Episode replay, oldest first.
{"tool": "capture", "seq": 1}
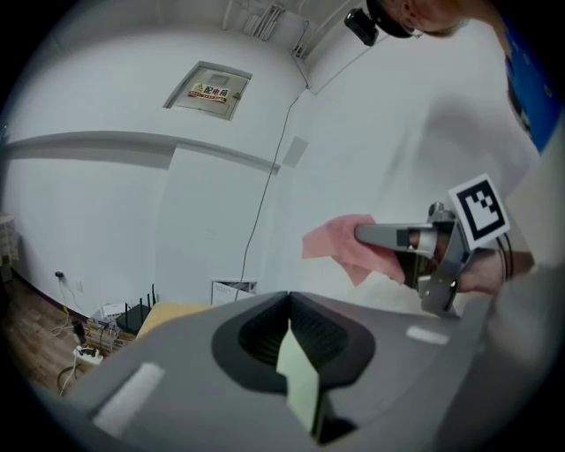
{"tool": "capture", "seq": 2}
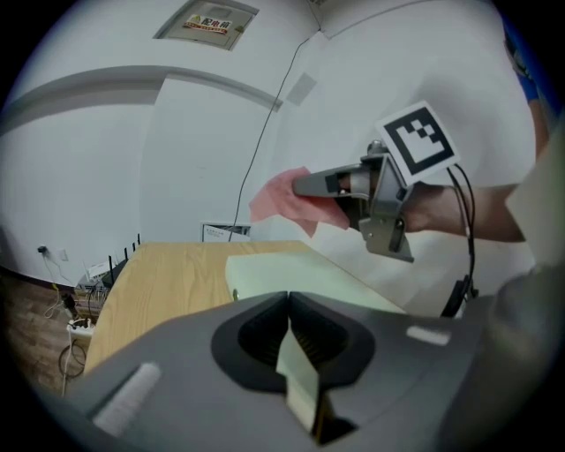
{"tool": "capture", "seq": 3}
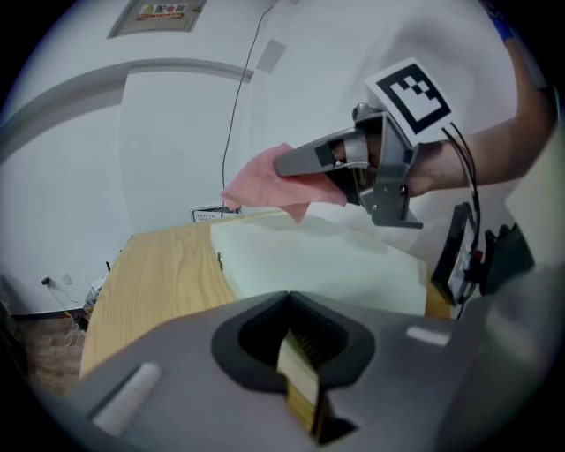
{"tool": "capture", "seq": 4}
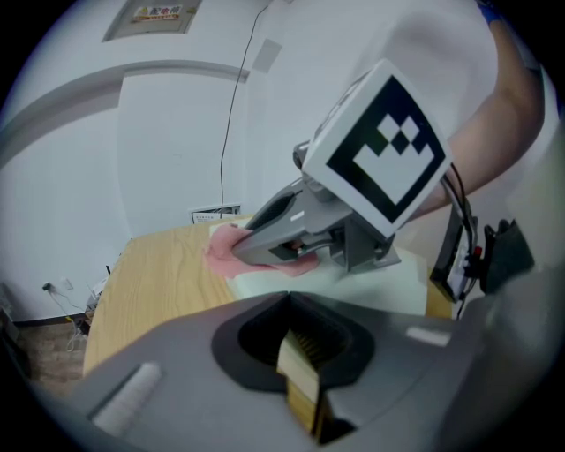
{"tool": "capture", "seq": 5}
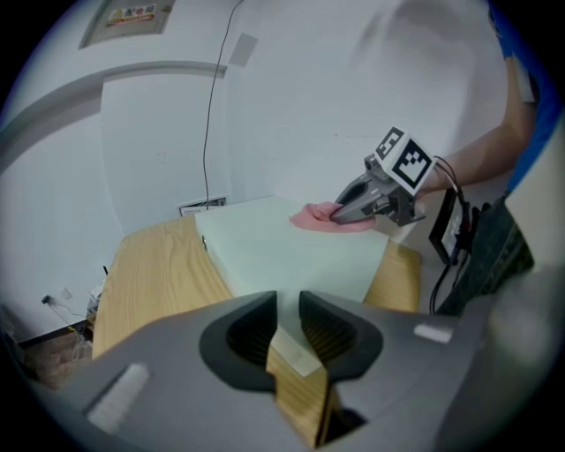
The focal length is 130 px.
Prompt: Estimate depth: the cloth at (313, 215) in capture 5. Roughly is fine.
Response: I'd estimate 25 cm.

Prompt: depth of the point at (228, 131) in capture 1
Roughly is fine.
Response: The depth is 66 cm.

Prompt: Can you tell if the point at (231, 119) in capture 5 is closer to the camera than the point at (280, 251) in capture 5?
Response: No

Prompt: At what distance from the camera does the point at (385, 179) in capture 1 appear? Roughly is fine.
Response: Roughly 35 cm from the viewpoint.

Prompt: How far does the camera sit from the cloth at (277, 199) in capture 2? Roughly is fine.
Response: The cloth at (277, 199) in capture 2 sits about 21 cm away.

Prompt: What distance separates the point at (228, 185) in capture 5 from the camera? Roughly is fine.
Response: It's 77 cm away.

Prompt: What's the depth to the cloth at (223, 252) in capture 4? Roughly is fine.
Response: I'd say 15 cm.

